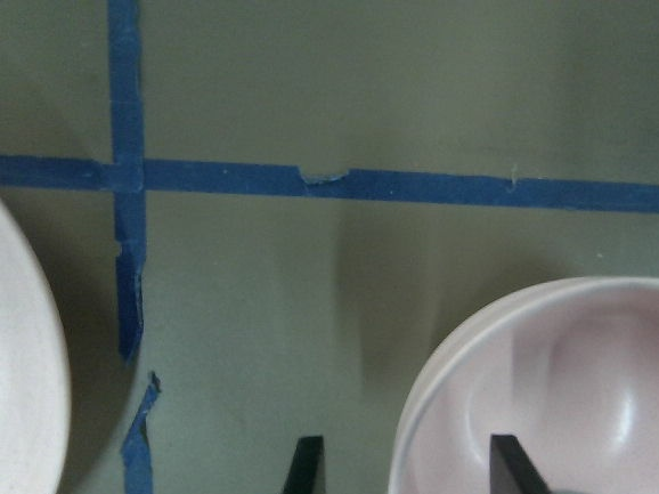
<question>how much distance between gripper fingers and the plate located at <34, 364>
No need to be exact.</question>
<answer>5 in</answer>
